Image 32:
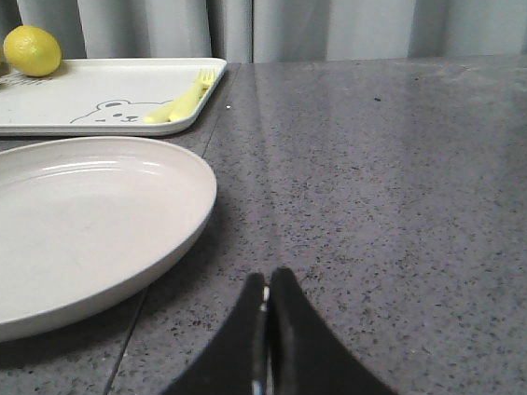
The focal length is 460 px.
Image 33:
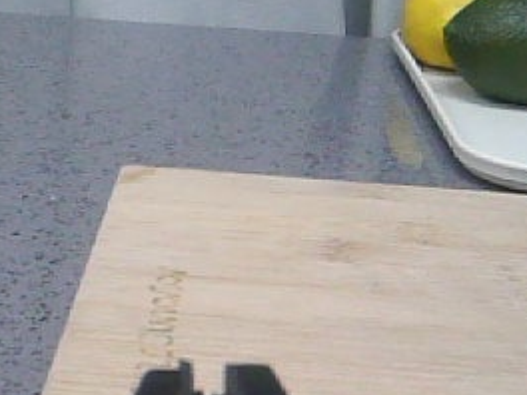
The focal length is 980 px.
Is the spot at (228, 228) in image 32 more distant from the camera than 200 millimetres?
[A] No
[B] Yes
[B]
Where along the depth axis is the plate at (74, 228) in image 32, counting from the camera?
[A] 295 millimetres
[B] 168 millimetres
[A]
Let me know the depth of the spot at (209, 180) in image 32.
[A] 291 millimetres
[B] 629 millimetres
[A]
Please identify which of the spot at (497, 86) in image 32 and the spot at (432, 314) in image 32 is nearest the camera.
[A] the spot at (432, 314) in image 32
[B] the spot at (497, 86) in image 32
[A]
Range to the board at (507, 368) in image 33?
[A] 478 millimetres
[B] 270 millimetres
[B]
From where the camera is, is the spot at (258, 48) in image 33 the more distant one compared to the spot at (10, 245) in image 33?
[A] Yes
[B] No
[A]
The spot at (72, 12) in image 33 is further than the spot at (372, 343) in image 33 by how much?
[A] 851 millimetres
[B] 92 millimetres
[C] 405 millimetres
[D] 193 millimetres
[C]
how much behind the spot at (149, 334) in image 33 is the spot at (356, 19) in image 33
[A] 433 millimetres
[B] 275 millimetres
[A]
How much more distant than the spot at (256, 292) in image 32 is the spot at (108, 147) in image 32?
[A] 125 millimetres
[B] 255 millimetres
[B]
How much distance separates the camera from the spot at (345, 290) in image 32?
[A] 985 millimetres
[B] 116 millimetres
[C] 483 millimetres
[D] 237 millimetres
[D]
